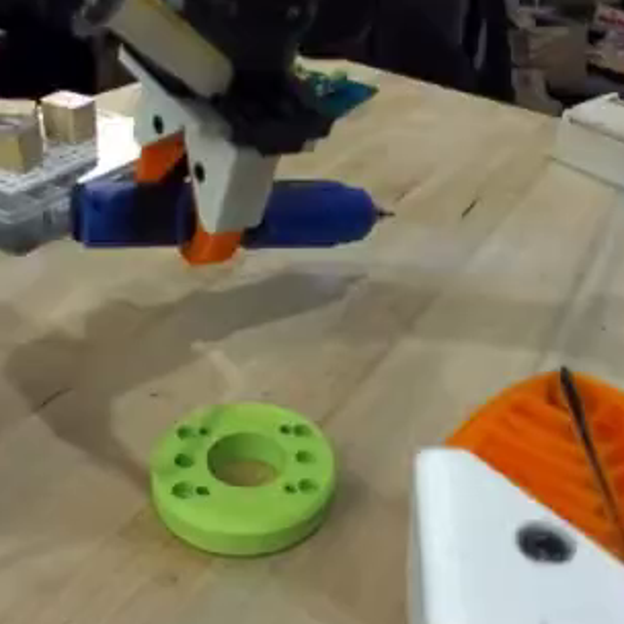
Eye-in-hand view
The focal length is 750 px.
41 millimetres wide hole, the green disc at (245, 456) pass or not no
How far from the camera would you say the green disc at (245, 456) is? 380 millimetres
